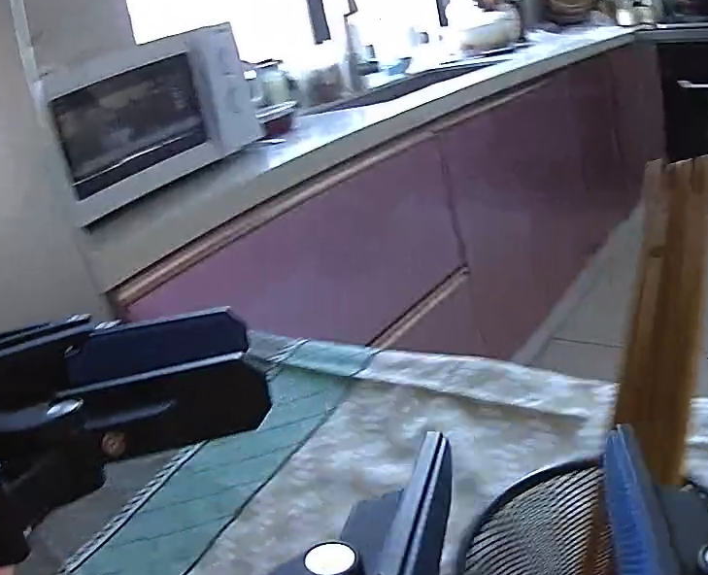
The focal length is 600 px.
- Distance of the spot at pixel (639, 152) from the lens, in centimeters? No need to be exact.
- 214 centimeters
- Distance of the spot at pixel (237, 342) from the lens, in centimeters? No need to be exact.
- 19 centimeters
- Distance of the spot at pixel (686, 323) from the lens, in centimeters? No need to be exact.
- 16 centimeters
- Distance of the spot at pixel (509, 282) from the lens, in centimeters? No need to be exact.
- 144 centimeters
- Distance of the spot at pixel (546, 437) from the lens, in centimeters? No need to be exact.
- 33 centimeters
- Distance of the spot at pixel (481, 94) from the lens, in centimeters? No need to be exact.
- 127 centimeters
